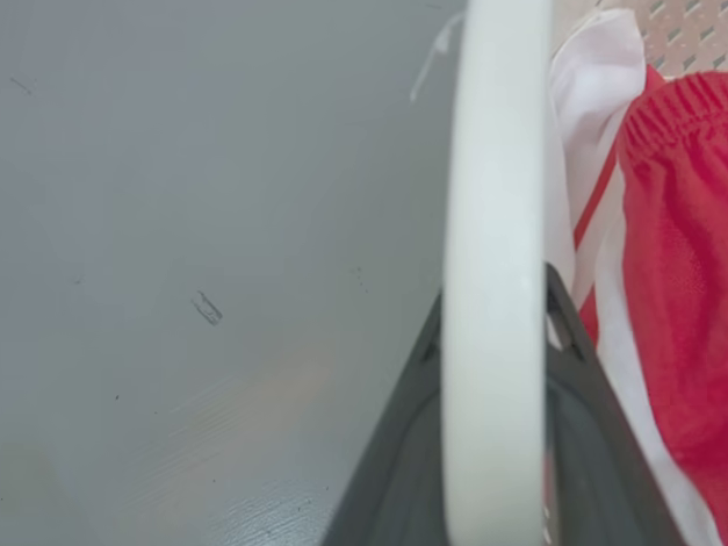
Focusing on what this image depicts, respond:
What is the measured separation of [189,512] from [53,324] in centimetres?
14.7

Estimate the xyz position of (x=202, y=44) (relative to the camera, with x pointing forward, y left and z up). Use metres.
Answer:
(0.407, 0.108, 0.156)

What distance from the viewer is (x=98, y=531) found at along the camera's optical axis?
1.275 ft

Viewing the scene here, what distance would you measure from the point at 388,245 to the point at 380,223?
0.052 feet

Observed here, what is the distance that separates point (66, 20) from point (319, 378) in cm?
29.8

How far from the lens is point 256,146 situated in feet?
1.307

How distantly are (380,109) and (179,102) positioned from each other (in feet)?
0.438

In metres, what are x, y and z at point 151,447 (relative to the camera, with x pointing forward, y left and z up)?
(0.389, 0.129, -0.108)

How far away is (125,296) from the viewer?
39.9cm

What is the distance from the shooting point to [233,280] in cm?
39.2

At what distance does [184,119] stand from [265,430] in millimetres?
212

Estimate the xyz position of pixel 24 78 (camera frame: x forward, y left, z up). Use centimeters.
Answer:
(41.9, 22.4, 13.1)

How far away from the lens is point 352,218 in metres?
0.387

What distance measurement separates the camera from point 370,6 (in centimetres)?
39.6

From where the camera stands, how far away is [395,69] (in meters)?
0.391

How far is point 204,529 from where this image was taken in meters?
0.382

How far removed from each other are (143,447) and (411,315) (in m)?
0.185

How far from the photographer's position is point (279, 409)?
38.3 centimetres
